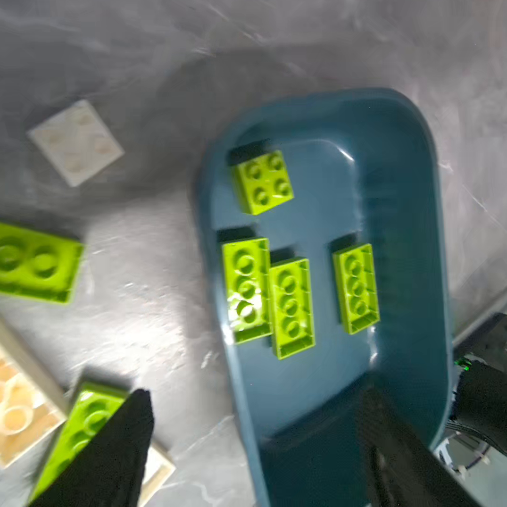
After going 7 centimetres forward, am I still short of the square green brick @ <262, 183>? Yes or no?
Yes
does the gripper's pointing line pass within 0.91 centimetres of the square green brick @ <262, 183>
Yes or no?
No
